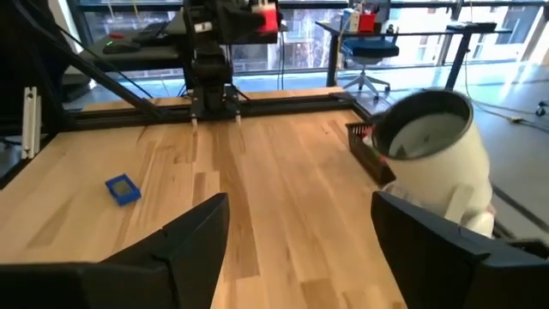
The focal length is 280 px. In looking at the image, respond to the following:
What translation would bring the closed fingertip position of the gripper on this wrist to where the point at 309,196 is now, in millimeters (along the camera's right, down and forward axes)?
(37, 51, 345)

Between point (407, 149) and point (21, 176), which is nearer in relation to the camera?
point (407, 149)

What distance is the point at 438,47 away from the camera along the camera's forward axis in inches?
148.18

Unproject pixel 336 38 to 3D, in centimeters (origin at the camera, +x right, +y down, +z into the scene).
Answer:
(50.6, -103.9, 246.7)

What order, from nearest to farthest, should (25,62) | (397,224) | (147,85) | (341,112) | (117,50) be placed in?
(397,224)
(25,62)
(341,112)
(117,50)
(147,85)

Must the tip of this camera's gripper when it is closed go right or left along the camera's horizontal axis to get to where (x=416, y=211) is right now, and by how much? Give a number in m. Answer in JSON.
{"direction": "right", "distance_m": 0.032}

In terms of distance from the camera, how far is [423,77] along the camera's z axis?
3659 mm

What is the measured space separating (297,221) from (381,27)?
2341 mm

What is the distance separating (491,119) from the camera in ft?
8.934

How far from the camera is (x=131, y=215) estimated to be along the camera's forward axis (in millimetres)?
415

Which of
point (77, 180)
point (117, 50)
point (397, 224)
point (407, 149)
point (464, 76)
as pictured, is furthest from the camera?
point (464, 76)

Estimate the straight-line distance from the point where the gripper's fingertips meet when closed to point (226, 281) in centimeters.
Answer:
26.4

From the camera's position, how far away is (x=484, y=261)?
0.188ft

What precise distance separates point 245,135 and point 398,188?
34.6 centimetres

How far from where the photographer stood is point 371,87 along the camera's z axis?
3285 millimetres

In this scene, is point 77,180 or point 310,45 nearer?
point 77,180

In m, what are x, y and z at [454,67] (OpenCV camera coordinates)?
(1.848, -0.923, 2.909)

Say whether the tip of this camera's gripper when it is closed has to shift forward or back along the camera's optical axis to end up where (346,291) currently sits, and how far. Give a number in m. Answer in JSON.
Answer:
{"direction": "forward", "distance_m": 0.208}

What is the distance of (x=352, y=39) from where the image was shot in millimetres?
2868

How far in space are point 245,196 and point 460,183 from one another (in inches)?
11.76

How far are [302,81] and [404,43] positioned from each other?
1491mm

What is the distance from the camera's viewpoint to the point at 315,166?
0.528 meters

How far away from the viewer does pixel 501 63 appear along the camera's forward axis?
4302mm

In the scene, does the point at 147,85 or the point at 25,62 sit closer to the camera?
the point at 25,62

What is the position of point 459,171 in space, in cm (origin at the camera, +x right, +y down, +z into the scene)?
(18.9, 1.8, 29.0)

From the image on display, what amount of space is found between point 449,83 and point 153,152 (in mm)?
3364

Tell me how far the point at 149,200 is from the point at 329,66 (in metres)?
2.546
